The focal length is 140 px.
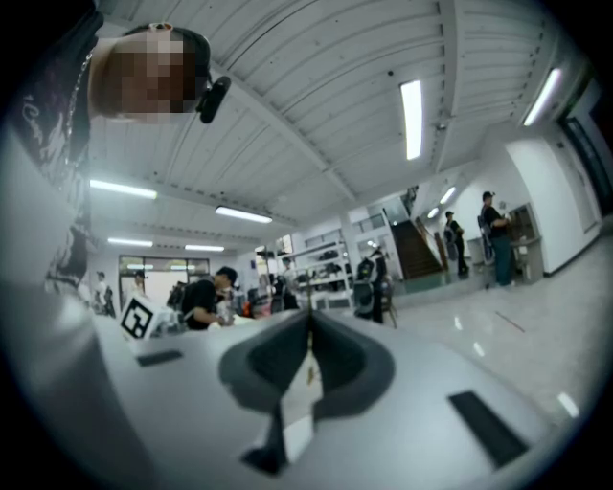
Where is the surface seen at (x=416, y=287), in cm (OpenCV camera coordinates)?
(259.2, 114.0, 297.8)

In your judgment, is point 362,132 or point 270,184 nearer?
point 362,132

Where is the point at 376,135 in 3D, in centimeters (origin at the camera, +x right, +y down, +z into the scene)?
(96.2, -154.5, 170.0)

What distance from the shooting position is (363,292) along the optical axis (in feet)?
6.52

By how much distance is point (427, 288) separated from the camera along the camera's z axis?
259.8 centimetres

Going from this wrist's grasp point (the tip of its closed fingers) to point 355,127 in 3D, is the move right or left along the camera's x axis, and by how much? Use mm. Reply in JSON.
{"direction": "right", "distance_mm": 603}

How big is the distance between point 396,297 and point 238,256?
218.36 inches

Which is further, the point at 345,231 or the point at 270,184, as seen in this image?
the point at 345,231

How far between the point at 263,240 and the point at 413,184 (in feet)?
15.56

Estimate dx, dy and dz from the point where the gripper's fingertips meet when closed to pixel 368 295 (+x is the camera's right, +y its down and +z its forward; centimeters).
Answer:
(85.6, 74.4, 185.5)

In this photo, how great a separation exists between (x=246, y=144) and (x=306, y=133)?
0.77m

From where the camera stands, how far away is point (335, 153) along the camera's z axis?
2.01 m

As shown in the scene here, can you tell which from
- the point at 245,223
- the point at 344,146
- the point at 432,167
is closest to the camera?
the point at 344,146

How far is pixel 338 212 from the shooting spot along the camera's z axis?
366.3 centimetres

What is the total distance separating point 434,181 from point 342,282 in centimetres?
441.2

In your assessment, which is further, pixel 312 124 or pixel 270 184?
pixel 270 184

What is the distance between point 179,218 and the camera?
2631mm

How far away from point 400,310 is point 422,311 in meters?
0.51

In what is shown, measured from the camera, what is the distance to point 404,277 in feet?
14.14

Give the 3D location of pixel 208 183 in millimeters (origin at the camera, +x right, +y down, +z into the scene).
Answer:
(-1682, -956, 1971)

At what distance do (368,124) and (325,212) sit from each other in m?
2.52

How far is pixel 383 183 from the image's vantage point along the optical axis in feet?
10.05

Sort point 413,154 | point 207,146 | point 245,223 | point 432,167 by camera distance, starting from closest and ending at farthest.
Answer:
1. point 207,146
2. point 413,154
3. point 432,167
4. point 245,223

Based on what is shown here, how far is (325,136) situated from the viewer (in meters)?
1.66

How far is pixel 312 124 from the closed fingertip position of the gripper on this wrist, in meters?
2.00

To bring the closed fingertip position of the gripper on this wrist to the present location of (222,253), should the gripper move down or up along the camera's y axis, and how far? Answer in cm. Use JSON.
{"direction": "down", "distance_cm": 40.3}

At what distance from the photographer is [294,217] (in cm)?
419.1
